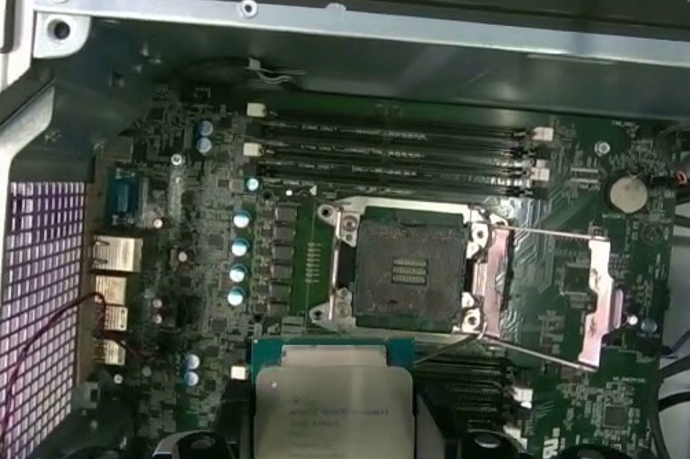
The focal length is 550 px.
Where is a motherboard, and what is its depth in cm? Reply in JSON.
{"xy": [492, 237], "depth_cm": 28.9}
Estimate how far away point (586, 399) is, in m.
0.30
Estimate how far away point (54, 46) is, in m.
0.15
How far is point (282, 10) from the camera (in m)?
0.14
